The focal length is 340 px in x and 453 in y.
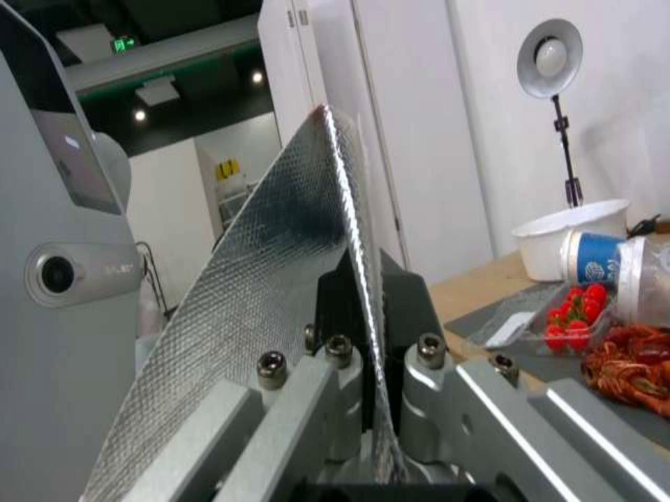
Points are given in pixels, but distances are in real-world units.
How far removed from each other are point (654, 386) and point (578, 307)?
19.5cm

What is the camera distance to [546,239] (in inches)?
26.87

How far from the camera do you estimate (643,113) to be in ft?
2.590

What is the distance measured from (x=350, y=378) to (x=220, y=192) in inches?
150.50

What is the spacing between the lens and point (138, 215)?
301.3 cm

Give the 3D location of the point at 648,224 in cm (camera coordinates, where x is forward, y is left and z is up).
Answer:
(75.6, -69.2, 5.2)

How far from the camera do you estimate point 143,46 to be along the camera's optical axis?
3556mm

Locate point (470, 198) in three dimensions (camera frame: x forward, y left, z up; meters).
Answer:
(1.435, -0.554, 0.181)

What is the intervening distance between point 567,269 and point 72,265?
707 millimetres

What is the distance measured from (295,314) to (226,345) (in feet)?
0.107

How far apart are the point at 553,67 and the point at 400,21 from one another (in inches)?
30.84

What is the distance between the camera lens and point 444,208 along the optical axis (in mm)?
1422

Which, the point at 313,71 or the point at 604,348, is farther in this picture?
the point at 313,71

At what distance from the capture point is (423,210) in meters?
1.410

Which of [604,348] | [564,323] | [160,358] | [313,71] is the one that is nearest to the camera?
[160,358]

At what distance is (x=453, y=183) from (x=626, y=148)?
0.622 metres

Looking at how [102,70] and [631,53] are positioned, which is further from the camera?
[102,70]

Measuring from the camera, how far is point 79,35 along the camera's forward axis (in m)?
3.289

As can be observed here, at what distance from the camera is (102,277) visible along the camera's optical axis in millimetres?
255

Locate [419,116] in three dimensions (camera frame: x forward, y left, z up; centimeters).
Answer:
(137.8, -32.5, 42.6)

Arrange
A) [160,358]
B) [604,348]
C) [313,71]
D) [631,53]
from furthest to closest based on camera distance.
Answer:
[313,71]
[631,53]
[604,348]
[160,358]

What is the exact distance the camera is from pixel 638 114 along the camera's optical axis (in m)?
0.800

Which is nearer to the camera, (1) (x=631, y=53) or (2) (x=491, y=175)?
(1) (x=631, y=53)
